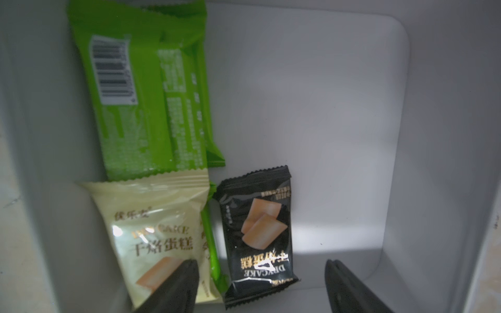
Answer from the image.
Q1. is the gripper right of the green packet back-up located at <141, 48>
Yes or no?
A1. yes

Q2. Teleop question: on the wrist feed, do I drive up or down to aim at the green packet back-up located at <141, 48>?
A2. up

Q3. Tell me how far into the scene the green packet back-up located at <141, 48> sits, measured from the camera. In centimeters, please. Roughly is fine. Digits only.
A3. 7

